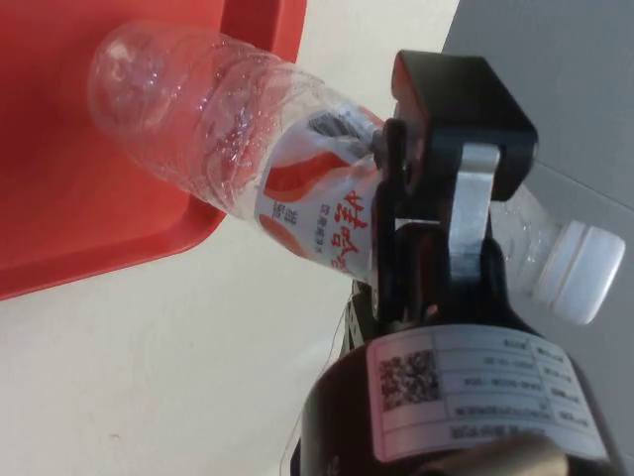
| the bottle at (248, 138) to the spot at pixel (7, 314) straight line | 0.187 m |
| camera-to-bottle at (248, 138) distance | 0.247 m |
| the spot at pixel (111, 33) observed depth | 0.287 m |
